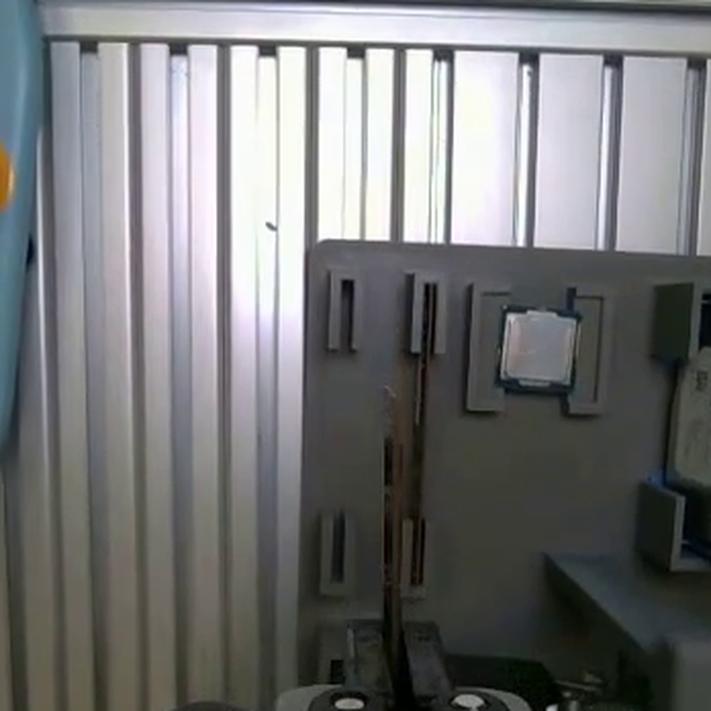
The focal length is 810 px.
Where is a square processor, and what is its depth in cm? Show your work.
Position in the image: (538, 348)
Edge pixels: (534, 392), (542, 308)
Span in the image = sqrt((542 - 534)^2 + (392 - 308)^2) = 84 px
Actual span: about 3.7 cm
Depth = focal length * actual span / span in the image = 810 * 3.7 / 84 = 35.7 cm
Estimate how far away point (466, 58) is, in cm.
36.4
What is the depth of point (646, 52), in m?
0.37
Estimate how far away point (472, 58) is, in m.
0.36
